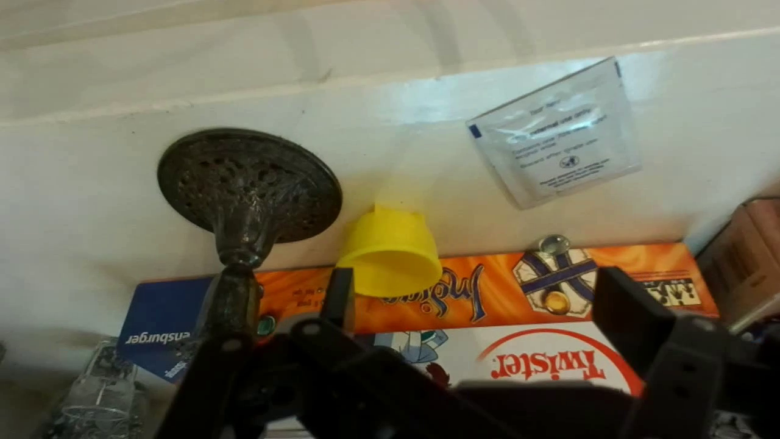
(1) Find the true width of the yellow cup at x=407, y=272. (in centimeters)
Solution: 5.0 centimeters.
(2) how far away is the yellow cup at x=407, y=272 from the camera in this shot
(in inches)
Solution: 10.1 inches.
